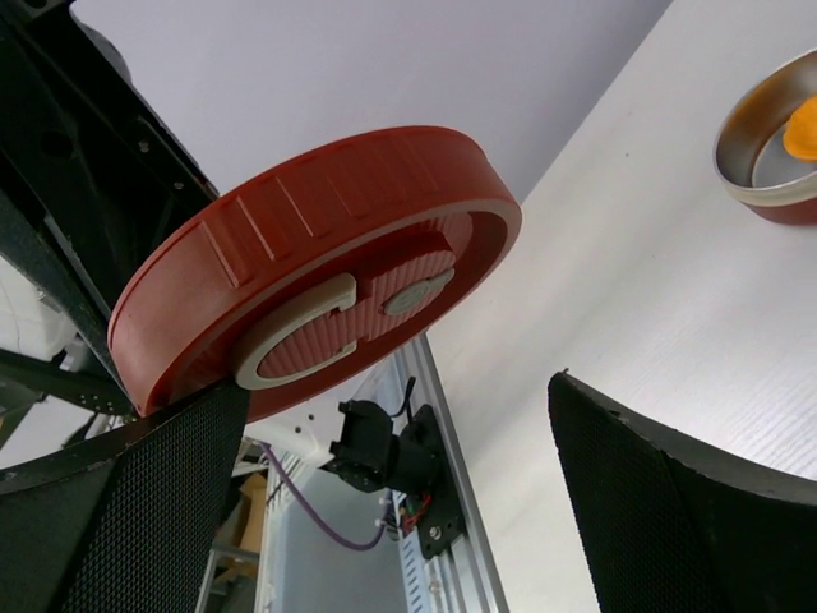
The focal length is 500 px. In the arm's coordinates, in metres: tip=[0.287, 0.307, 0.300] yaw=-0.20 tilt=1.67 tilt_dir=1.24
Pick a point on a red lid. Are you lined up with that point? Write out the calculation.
Red lid: at (329, 275)
Spot straight below the gripper: (395, 378)
Offset right in the picture ≈ 0.026 m (measured parallel to the ground, though from here the point appears left of the landing spot)
Offset up in the picture ≈ -0.005 m (measured parallel to the ground, though from here the point appears above the landing spot)
Picture right, in the arm's axes = (cos(yaw), sin(yaw)) = (cos(-0.20), sin(-0.20)) = (0.980, -0.199)
Picture up, in the arm's axes = (-sin(yaw), cos(yaw)) = (0.199, 0.980)
Move = offset right × picture right + offset up × picture up = 0.026 × (0.980, -0.199) + (-0.005) × (0.199, 0.980) = (0.024, -0.010) m
Goal = tip + move = (0.287, 0.307) + (0.024, -0.010) = (0.311, 0.297) m
Length of the move = √(0.024² + (-0.010)²) = 0.026 m
Lined up (within 0.02 m)? 0.026 ≥ 0.02, so no
